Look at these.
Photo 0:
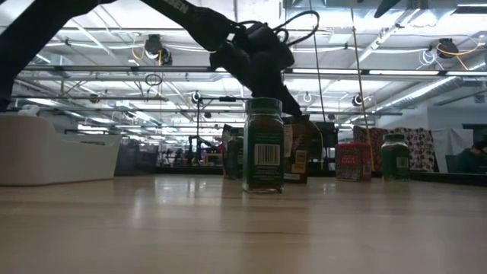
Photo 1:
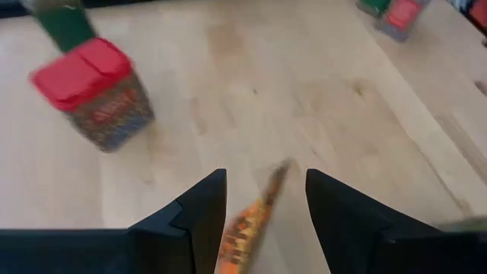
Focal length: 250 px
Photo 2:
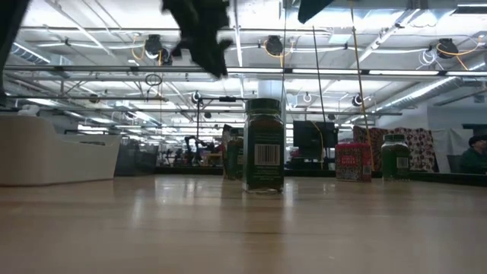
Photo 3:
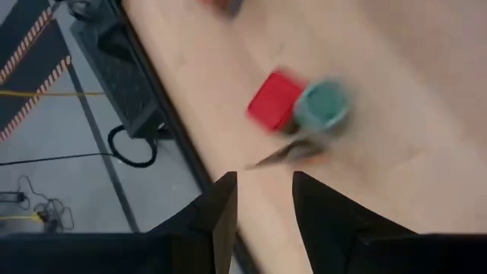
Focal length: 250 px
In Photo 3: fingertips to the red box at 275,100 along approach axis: 17.1 cm
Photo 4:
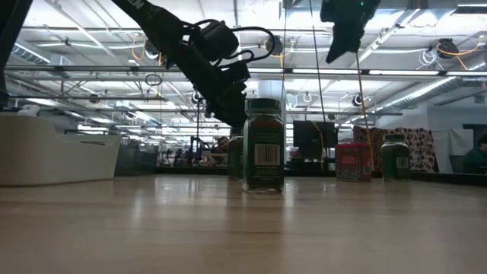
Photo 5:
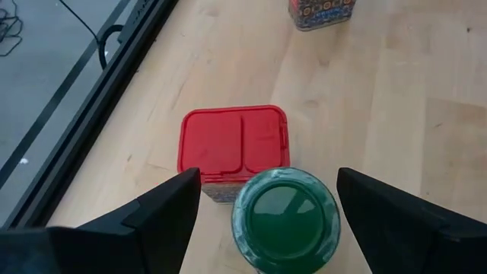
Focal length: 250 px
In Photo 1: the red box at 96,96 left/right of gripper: Left
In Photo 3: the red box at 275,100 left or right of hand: Right
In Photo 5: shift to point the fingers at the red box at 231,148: 1.8 cm to the left; 0.2 cm up
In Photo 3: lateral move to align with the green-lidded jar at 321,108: 5.9 cm to the right
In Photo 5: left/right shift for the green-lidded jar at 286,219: 0.6 cm to the right
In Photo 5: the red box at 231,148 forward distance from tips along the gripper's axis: 3.4 cm
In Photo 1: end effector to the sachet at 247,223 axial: 8.5 cm
